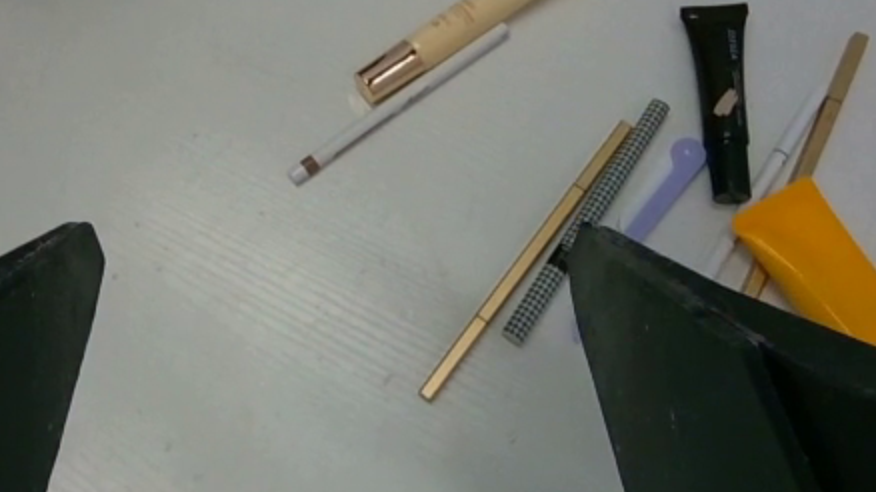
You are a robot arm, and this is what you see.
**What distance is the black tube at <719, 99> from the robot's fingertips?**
Around 263 mm

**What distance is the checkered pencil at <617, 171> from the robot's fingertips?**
Around 232 mm

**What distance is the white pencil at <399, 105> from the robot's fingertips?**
Around 222 mm

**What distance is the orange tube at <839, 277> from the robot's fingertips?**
Around 258 mm

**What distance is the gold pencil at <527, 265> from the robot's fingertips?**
Around 205 mm

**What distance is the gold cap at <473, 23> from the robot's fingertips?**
Around 241 mm

